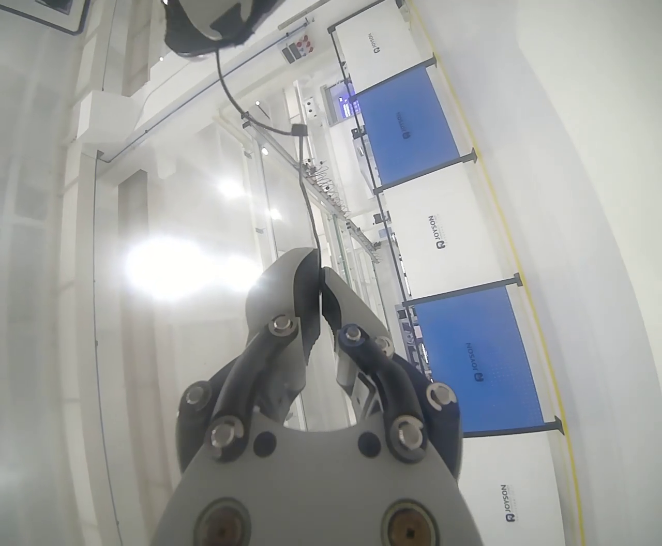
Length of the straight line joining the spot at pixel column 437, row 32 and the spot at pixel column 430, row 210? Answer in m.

Approximately 1.91 m

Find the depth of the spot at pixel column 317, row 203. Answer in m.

Approximately 5.77 m

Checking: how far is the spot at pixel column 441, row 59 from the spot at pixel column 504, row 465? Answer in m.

Approximately 4.29 m

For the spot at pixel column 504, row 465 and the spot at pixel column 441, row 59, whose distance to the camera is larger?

The spot at pixel column 441, row 59

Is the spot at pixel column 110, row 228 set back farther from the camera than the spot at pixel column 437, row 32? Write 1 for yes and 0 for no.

1

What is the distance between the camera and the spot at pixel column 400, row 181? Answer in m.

Approximately 2.93 m

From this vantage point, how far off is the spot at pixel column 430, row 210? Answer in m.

Approximately 2.80 m

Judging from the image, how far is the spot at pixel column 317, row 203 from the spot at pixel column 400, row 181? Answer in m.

Approximately 3.07 m

